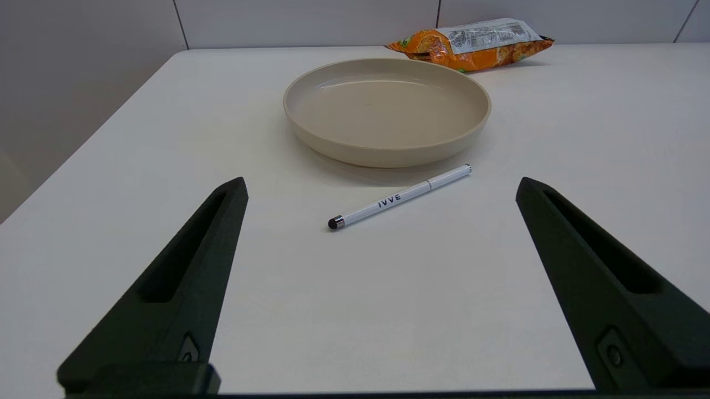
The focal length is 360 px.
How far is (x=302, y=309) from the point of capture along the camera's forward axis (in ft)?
0.714

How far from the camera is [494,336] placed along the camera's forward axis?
0.204 metres

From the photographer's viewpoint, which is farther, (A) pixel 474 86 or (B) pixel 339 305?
(A) pixel 474 86

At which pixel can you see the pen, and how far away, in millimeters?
[400, 197], 289 millimeters

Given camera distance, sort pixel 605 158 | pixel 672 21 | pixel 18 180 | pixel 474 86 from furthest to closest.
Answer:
pixel 18 180, pixel 672 21, pixel 474 86, pixel 605 158

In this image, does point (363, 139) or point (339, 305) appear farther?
point (363, 139)

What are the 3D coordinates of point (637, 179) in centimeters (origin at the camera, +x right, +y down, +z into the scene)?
(24.5, -2.2, 31.3)

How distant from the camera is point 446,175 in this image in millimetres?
307

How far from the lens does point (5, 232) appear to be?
0.267m

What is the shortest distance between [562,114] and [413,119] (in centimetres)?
17.4

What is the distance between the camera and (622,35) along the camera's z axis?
58.0cm

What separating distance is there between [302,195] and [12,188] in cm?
77.2

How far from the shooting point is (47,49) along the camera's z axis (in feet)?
1.788

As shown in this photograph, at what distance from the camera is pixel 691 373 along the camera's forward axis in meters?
0.063

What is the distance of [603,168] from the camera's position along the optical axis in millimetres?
326

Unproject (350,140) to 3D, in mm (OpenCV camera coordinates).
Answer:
(-9, -63, 350)

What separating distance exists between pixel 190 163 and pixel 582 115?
0.420 metres

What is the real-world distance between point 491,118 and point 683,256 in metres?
0.214
